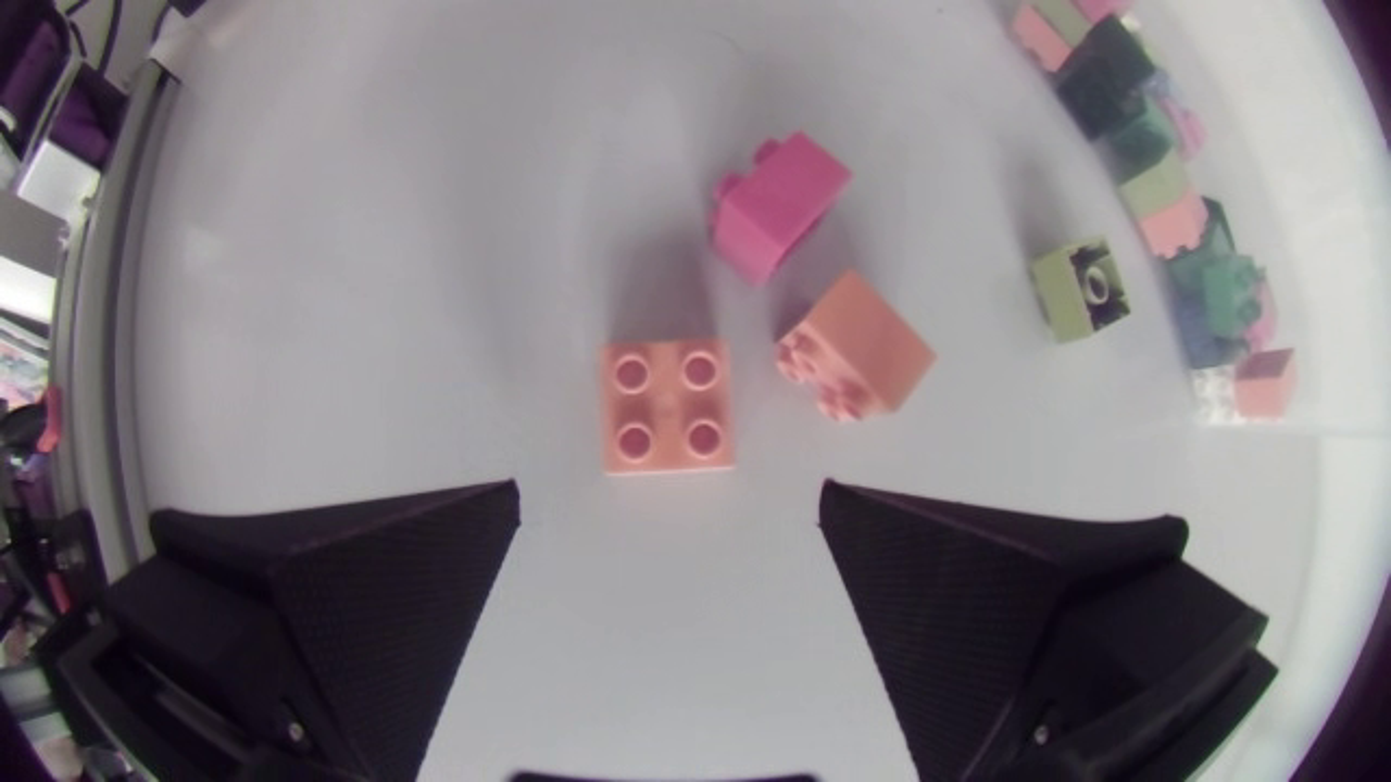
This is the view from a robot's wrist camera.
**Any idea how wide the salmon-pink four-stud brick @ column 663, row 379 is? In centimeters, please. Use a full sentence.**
The breadth of the salmon-pink four-stud brick @ column 663, row 379 is about 2.9cm.

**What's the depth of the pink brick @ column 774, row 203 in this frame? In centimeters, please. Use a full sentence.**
The estimated depth of the pink brick @ column 774, row 203 from the camera is 11.2cm.

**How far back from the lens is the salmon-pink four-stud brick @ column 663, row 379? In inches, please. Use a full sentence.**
Relative to the camera, the salmon-pink four-stud brick @ column 663, row 379 sits at a depth of 4.6in.

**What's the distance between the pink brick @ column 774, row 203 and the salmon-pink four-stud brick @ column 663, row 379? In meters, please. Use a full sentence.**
The direct distance between the pink brick @ column 774, row 203 and the salmon-pink four-stud brick @ column 663, row 379 works out to 0.050m.

